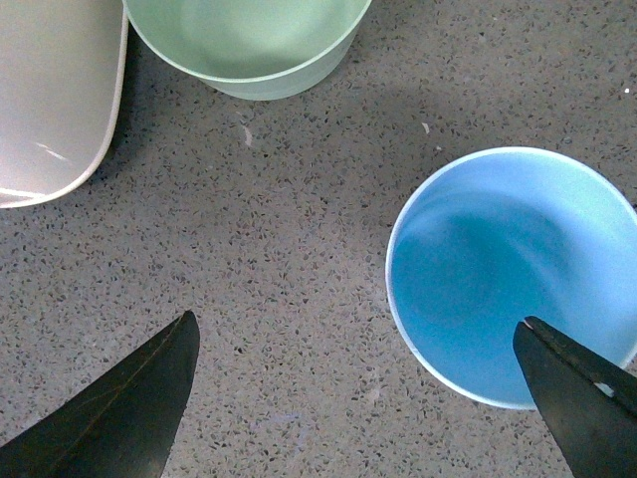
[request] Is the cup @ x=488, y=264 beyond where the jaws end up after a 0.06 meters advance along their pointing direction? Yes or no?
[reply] yes
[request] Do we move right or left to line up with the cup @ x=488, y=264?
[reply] For the cup @ x=488, y=264, it's right.
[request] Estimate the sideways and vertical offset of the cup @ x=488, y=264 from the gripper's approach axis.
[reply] Move the gripper 0.075 meters to the right and 0.036 meters down.
